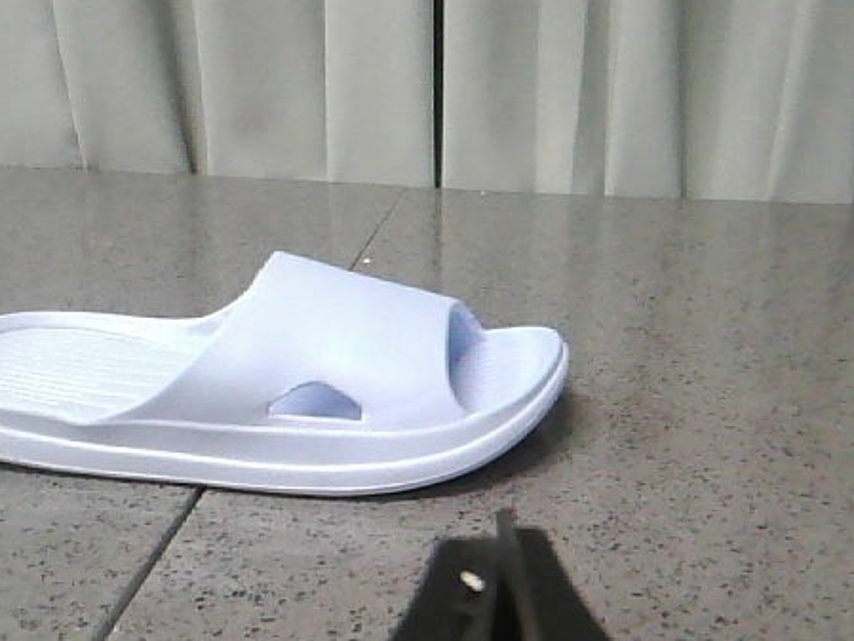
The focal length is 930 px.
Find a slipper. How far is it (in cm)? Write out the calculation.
Pixel: (255, 402)
Opposite edges: (230, 487), (250, 286)
Size in the image = √((250 - 230)² + (487 - 286)²) = 202 px
Real size ≈ 7.1 cm
Depth = focal length · real size / size in the image = 930 · 7.1 / 202 = 32.7 cm
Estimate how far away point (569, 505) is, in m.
0.32
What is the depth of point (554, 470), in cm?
33.7
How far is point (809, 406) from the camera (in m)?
0.39
